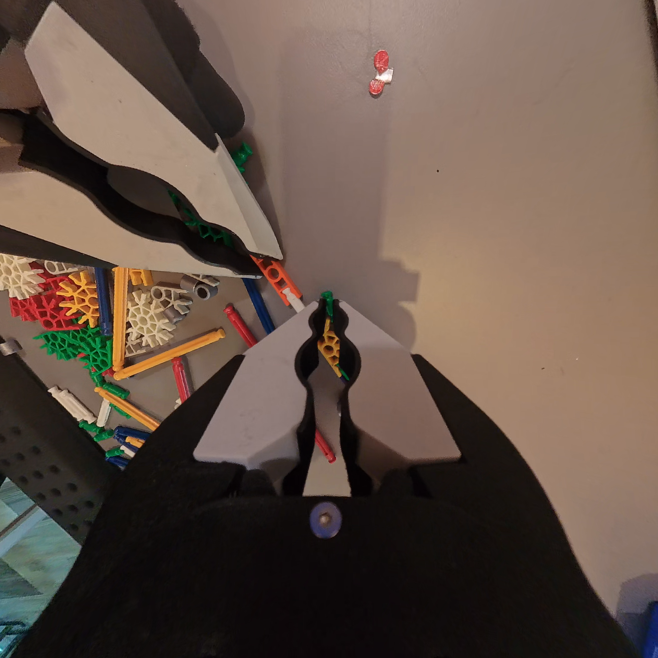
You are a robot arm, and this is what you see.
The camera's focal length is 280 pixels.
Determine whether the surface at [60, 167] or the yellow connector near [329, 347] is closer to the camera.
The surface at [60, 167], by the look of it.
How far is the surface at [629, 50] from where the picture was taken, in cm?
10.2 centimetres, roughly.
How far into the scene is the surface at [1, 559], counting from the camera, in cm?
About 242.8 centimetres.
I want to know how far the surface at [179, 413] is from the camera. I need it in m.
Maybe 0.074 metres.
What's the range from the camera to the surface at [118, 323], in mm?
The camera is 175 millimetres from the surface at [118, 323].
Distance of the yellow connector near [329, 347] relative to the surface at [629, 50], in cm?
Straight line: 17.3 centimetres.
